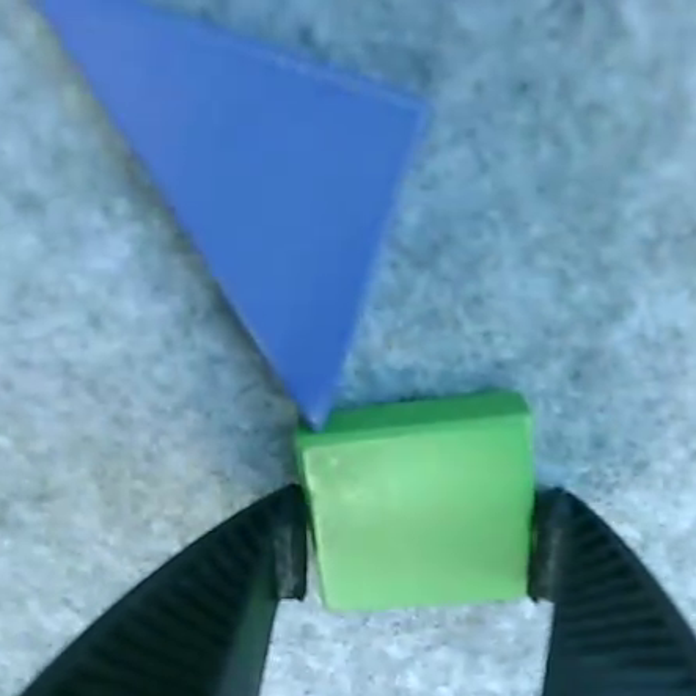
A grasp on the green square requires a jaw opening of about 3.3 cm.
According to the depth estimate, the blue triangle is 9.0 cm from the camera.
